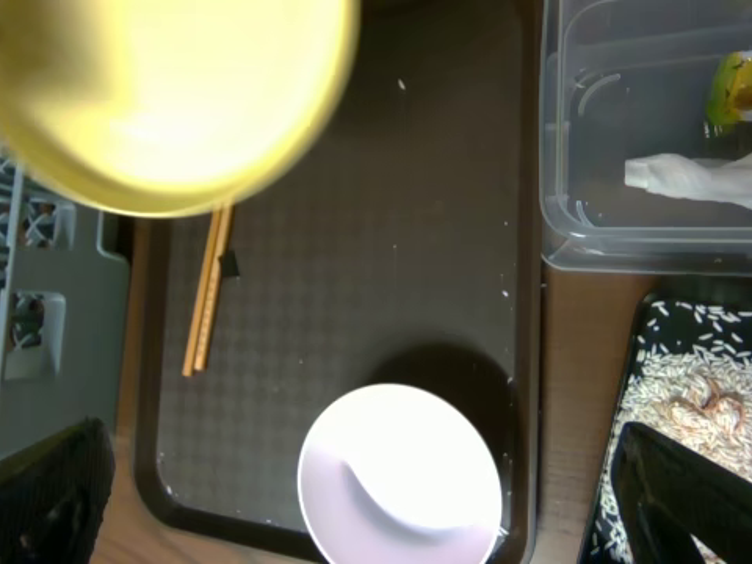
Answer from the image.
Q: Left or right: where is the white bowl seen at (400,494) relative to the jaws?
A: right
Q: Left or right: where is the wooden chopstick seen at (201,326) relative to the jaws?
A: left
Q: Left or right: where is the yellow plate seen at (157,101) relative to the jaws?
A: left
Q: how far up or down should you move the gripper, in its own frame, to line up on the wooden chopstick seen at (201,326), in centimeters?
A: 12.4cm down
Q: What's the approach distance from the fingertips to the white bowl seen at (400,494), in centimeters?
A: approx. 16.6cm
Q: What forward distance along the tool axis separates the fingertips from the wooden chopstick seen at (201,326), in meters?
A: approx. 0.269m
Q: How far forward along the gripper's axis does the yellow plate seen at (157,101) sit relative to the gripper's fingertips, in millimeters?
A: approx. 169mm
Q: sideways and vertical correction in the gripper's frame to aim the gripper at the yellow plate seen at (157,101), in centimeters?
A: 9.1cm left, 5.0cm up
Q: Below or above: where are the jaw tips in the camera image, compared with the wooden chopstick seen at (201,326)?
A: below
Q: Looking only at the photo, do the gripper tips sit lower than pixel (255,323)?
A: yes
